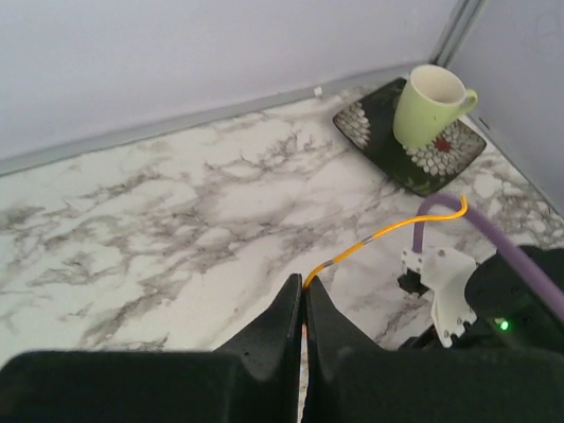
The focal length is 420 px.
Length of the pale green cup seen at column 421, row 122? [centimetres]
~11.8 cm.

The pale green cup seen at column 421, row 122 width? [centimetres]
~8.1 cm.

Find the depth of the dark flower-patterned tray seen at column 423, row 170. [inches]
~24.9 in.

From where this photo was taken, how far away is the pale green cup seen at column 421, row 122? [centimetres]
~59.4 cm.

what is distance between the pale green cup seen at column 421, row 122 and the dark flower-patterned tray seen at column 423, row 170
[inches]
~2.9 in.

